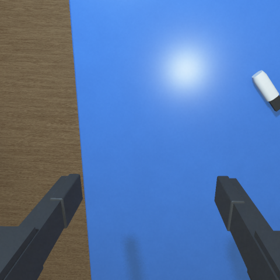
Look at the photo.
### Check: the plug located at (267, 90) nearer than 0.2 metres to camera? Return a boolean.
false

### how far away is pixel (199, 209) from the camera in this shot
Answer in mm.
340 millimetres or so.

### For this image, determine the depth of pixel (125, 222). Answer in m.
Roughly 0.360 metres from the viewpoint.

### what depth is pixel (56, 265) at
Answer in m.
Maybe 1.668 metres.

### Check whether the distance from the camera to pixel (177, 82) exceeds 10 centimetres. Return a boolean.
true

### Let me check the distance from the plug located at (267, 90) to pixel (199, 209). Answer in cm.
That's roughly 19.9 centimetres.

